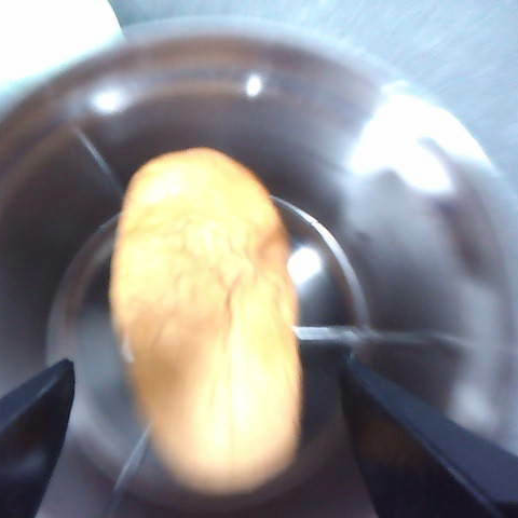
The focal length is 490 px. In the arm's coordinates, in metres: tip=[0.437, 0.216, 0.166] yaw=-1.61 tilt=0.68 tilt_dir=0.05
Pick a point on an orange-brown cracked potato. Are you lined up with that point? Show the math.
Orange-brown cracked potato: pixel (207, 313)
Going straight down, the gripper lands at: (210, 374)
Offset right in the image ≈ -0.001 m
Offset up in the image ≈ 0.015 m
Image right, in the arm's axes = (cos(yaw), sin(yaw)) = (cos(-1.61), sin(-1.61)) = (-0.039, -0.999)
Image up, in the arm's axes = (-sin(yaw), cos(yaw)) = (0.999, -0.039)
Move = offset right × image right + offset up × image up = -0.001 × (-0.039, -0.999) + 0.015 × (0.999, -0.039) = (0.015, 0.000) m
New position = tip + move = (0.437, 0.216) + (0.015, 0.000) = (0.452, 0.216) m
Length of the move = √(0.015² + 0.000²) = 0.015 m
Lined up (within 0.02 m)? 0.015 < 0.02, so yes
